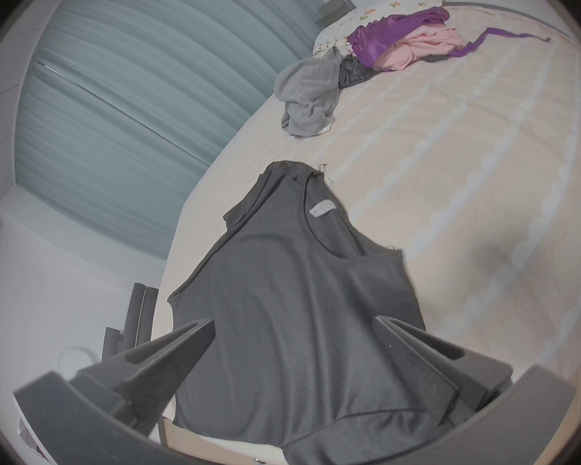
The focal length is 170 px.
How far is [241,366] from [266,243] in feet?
0.653

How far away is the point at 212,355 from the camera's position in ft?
0.883

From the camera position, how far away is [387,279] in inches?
5.55

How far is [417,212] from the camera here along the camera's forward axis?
0.504 feet

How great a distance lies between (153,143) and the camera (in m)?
1.189

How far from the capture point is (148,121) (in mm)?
1047

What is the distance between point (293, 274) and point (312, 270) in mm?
30

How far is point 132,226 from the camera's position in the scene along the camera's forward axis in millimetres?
1710

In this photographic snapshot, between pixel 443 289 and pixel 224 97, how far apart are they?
5.372 ft

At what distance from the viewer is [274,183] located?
34.2 cm

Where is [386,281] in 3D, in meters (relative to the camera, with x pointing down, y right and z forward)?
(0.043, 0.085, 0.140)

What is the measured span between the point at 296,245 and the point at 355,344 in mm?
143

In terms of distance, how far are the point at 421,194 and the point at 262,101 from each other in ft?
5.013

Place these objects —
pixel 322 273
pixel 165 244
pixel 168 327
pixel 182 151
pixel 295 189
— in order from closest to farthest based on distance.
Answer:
pixel 322 273 → pixel 295 189 → pixel 168 327 → pixel 182 151 → pixel 165 244

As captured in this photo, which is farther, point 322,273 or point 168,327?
point 168,327

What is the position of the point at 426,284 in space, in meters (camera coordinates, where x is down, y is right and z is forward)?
(0.045, 0.118, 0.124)

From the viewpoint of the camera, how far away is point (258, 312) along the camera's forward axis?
0.236m

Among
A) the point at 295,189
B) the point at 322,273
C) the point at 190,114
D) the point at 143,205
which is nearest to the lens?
the point at 322,273

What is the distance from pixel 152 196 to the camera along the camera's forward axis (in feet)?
5.052

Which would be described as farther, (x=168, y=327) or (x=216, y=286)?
(x=168, y=327)

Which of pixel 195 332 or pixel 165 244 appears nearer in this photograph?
pixel 195 332

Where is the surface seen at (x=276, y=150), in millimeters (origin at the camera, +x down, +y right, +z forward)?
(-220, -38, 443)

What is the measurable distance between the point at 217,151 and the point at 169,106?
1.867 feet
